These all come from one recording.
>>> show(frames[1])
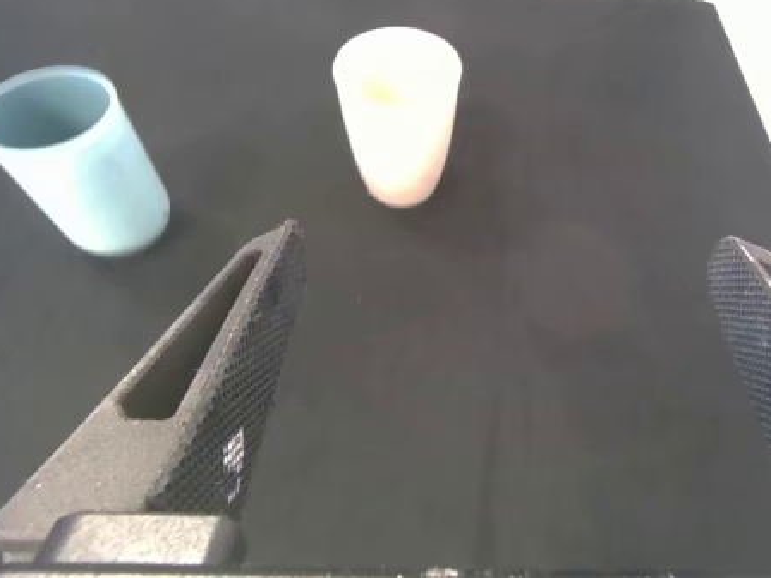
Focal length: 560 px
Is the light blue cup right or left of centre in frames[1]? left
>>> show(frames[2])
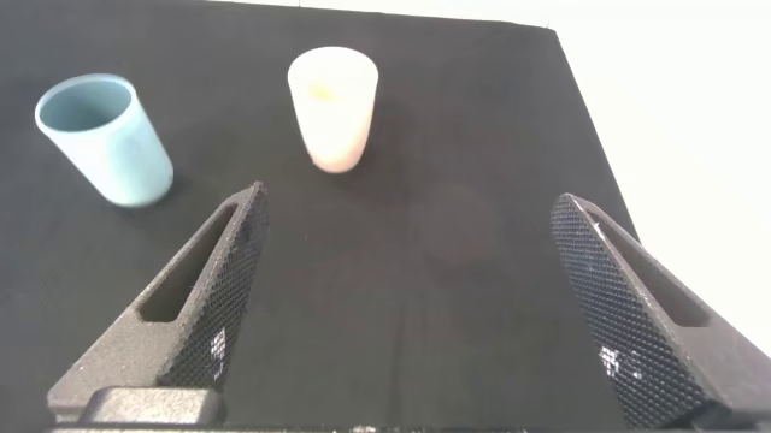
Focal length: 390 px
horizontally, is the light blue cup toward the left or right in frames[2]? left
